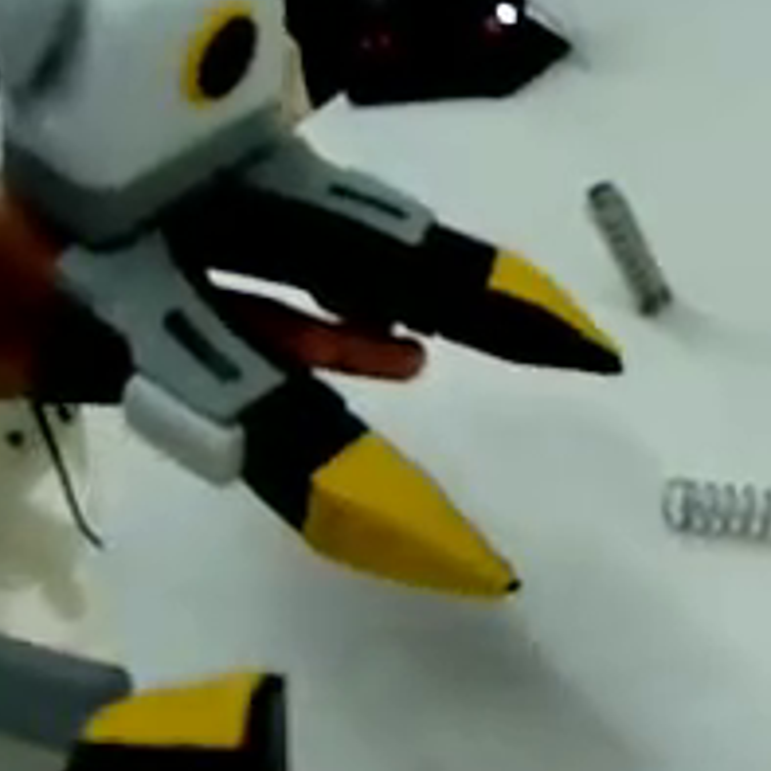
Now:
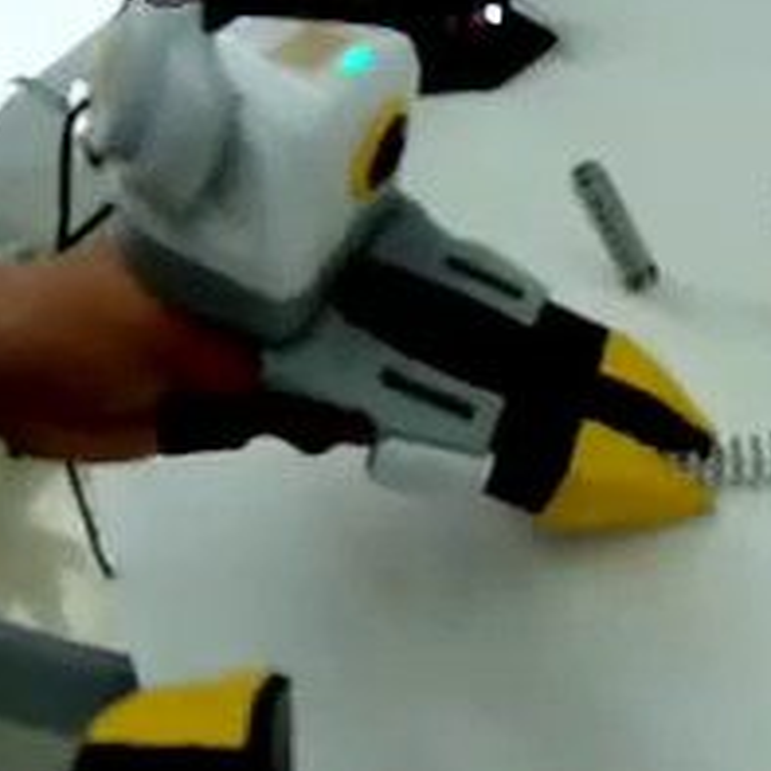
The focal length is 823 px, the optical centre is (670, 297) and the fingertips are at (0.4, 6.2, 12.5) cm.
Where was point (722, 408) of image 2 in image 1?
[734, 441]
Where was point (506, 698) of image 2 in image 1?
[508, 717]
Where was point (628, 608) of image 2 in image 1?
[638, 644]
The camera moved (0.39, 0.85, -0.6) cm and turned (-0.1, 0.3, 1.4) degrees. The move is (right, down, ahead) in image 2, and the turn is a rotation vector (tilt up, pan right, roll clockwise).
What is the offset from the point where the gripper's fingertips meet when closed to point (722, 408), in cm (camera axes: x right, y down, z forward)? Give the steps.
In image 1: (734, 441)
Lens distortion: small
With the camera's turn undone = (734, 441) rotated by (0.1, -0.3, -1.4) degrees = (733, 438)
Disparity in y = 438 - 408 = 30 px
Pixels from centre = 438 - 297 = 141 px
Depth = (focal length * move down - pixels from centre * move ahead) / disparity = (823 * 0.85 - 141 * (-0.6)) / 30 = (699.55 - (-84.6)) / 30 = 784.15 / 30 = 26.1 cm
Right of the camera = (x - centre x) * depth / focal length = (722 - 670) * 26.1 / 823 = 1.6 cm
Down from the camera = (y - centre y) * depth / focal length = (408 - 297) * 26.1 / 823 = 3.5 cm
Offset = (right, down, depth) - fingertips = (1.6, 3.5, 26.1) - (0.4, 6.2, 12.5) = (1.2, -2.7, 13.6) cm
If I closed now, would that point be between the fingertips? no
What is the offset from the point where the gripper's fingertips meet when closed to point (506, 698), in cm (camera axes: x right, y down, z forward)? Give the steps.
In image 1: (508, 717)
Lens distortion: too large to triangulate
Estimated depth ≈ 21.4 cm
Right of the camera ≈ -4.7 cm
Down from the camera ≈ 11.6 cm
Offset = (right, down, depth) - fingertips = (-4.7, 11.6, 21.4) - (0.4, 6.2, 12.5) = (-5.1, 5.4, 8.9) cm
If I closed now, would that point be between the fingertips? no
